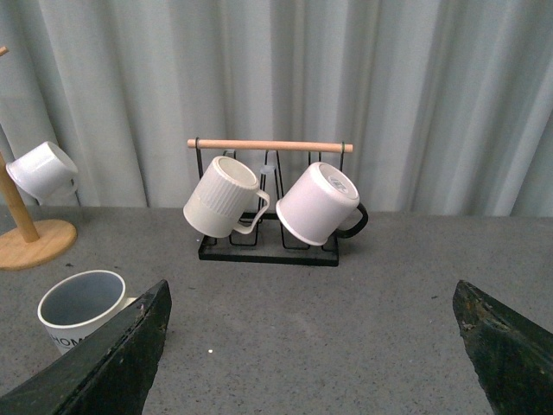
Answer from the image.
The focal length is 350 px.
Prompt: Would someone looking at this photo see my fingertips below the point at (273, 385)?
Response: no

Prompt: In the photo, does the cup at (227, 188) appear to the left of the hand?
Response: yes

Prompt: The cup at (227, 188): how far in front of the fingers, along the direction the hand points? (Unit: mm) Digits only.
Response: 342

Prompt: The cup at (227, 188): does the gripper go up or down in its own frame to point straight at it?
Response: down

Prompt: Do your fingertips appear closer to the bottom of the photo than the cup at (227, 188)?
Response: yes

